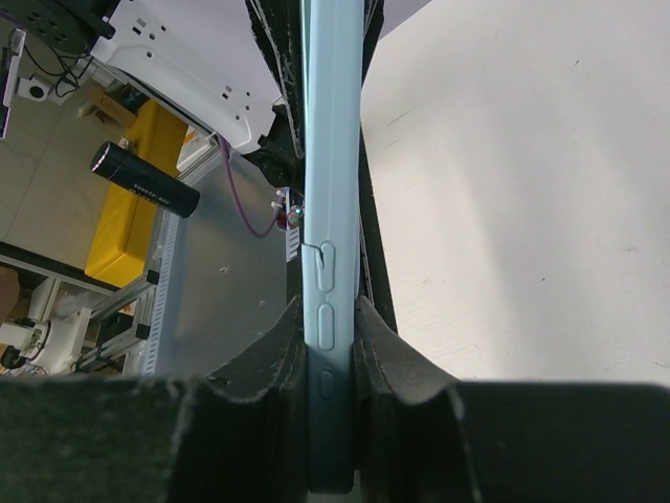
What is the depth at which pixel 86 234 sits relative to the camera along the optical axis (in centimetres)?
254.2

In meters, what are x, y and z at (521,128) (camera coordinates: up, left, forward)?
(0.139, -0.205, 0.446)

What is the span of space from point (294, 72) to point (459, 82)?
1.445 ft

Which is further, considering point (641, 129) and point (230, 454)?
point (641, 129)

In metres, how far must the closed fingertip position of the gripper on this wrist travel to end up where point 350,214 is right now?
0.060

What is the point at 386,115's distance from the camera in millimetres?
603

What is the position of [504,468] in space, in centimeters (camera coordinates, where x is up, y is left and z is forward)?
(-1.6, -1.2, 2.9)

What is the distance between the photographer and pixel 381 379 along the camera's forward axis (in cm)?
7.5

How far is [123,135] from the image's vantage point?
2995mm

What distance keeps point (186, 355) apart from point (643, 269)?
63.1 centimetres

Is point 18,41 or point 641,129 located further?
point 18,41

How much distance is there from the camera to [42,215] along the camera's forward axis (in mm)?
2375

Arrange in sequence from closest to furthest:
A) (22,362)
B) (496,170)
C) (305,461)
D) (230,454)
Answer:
(230,454) < (305,461) < (496,170) < (22,362)

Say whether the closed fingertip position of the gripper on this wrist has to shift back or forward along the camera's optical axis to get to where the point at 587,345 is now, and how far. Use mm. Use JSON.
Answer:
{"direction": "forward", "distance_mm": 174}

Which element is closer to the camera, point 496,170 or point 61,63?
point 496,170

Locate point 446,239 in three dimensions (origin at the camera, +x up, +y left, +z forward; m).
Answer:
(0.017, -0.122, 0.450)

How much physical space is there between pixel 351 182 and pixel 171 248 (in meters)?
0.862

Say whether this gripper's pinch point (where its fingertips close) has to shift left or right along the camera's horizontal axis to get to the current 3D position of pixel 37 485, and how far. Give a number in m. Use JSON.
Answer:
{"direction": "left", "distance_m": 0.020}

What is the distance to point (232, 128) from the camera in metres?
0.504

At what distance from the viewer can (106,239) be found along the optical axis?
7.914 feet

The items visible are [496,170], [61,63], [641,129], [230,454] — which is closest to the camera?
[230,454]

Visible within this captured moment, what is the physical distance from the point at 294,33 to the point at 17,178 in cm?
285.5

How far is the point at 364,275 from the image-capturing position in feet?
1.668

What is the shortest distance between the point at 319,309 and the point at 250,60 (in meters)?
0.799

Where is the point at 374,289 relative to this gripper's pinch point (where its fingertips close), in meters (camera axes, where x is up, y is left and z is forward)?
(-0.025, -0.047, 0.342)

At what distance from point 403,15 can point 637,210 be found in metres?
0.519

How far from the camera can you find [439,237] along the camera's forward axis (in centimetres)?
45.7
